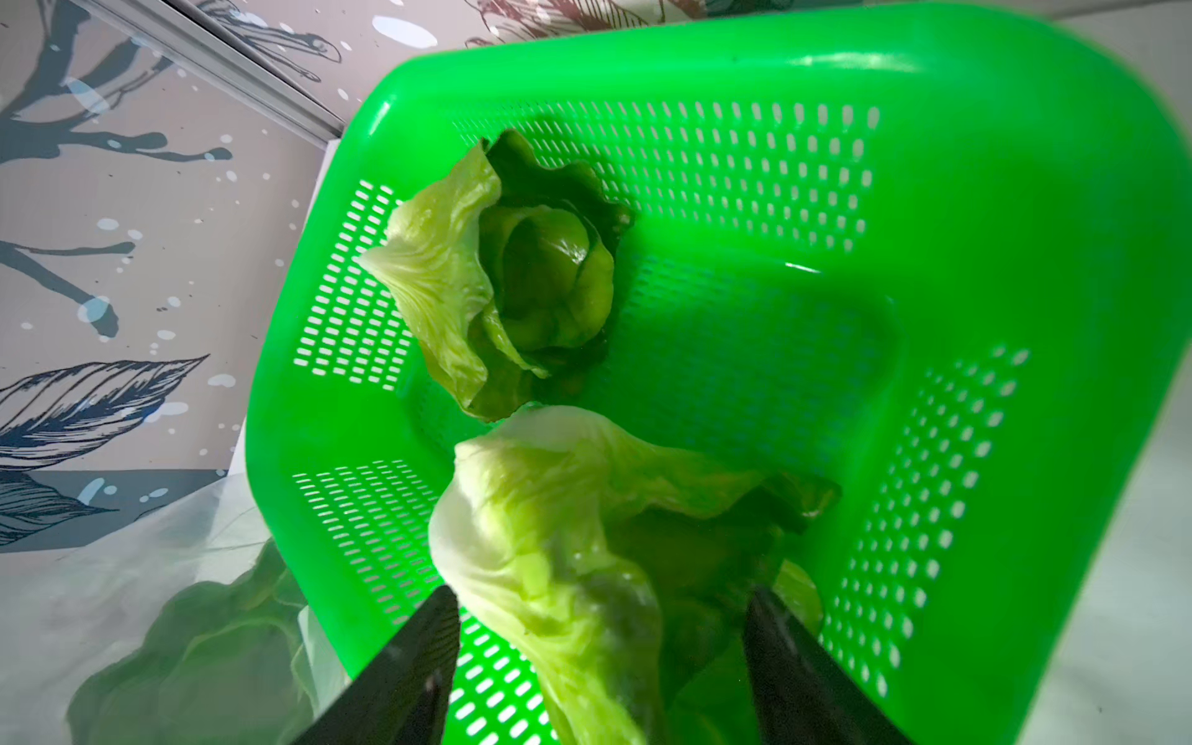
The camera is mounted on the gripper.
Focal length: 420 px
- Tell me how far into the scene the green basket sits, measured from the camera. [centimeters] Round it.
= 16
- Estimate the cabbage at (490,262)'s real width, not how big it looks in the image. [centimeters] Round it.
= 12
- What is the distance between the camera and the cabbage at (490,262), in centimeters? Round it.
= 18
